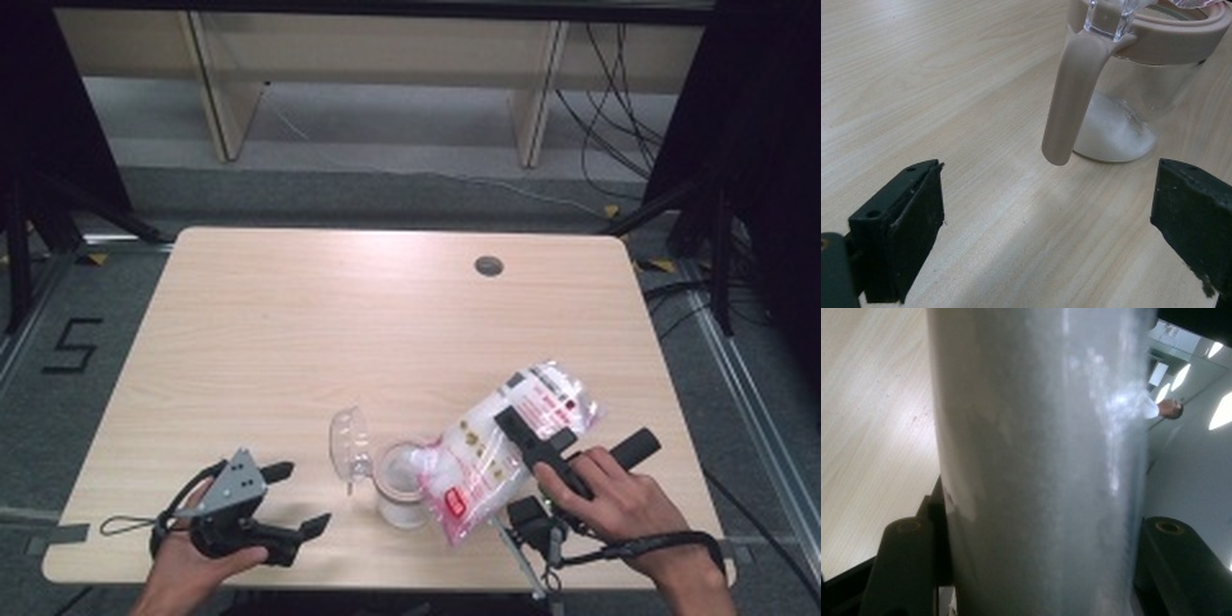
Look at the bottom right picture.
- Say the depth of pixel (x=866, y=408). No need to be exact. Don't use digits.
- two hundred twenty-nine millimetres
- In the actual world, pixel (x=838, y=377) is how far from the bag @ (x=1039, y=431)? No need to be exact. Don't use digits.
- one hundred eighty-eight millimetres
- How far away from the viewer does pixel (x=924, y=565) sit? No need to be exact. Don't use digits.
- fifty-eight millimetres
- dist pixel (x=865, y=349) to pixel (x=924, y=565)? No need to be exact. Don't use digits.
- one hundred ninety-eight millimetres
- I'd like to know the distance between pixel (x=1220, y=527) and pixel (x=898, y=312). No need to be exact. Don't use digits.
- two thousand six hundred six millimetres
